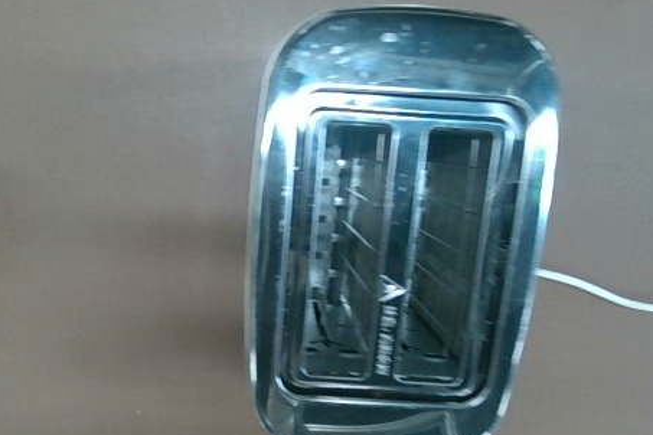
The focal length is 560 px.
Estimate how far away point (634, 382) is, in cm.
50.4
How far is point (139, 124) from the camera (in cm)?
46.2
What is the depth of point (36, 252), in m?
0.487
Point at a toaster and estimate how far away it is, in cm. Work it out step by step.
Position in the image: (404, 277)
Edges: (249, 221), (542, 247)
Size in pixels = sqrt((542 - 249)^2 + (247 - 221)^2) = 294 px
Physical size ≈ 15.9 cm
Depth = focal length * physical size / size in pixels = 560 * 15.9 / 294 = 30.3 cm
